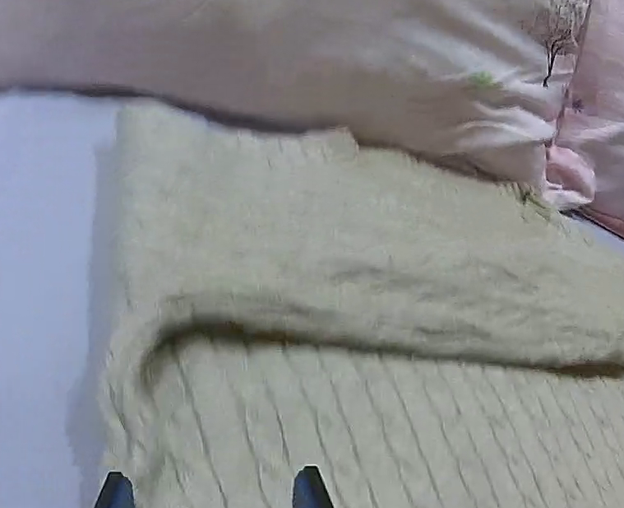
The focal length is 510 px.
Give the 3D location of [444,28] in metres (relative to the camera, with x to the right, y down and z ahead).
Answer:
(0.102, -0.167, 0.339)

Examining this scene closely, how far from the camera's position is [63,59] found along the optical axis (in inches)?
11.27

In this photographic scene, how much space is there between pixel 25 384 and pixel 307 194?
181 millimetres

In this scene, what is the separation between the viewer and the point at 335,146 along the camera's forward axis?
33.8cm

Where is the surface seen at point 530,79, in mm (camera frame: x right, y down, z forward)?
(193, -157, 395)

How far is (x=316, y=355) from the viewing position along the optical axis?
18.7 cm

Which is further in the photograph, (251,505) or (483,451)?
(483,451)

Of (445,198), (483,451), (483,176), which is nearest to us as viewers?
(483,451)

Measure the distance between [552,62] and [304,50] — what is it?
0.246 metres

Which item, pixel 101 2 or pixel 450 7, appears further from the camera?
pixel 450 7

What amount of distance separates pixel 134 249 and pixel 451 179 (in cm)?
27.3

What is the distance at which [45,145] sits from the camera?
245 millimetres

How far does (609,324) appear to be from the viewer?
288mm

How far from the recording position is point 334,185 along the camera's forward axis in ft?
0.980

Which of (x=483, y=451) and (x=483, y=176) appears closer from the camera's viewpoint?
(x=483, y=451)

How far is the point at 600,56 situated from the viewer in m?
0.437

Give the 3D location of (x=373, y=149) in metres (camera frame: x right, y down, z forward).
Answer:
(0.047, -0.078, 0.369)

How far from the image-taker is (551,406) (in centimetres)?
21.8

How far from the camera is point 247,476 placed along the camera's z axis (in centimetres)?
13.5

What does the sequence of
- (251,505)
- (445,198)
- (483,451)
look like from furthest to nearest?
(445,198), (483,451), (251,505)

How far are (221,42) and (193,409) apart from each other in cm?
24.0

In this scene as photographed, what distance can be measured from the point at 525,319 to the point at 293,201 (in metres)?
0.140

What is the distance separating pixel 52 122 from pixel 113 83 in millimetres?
55
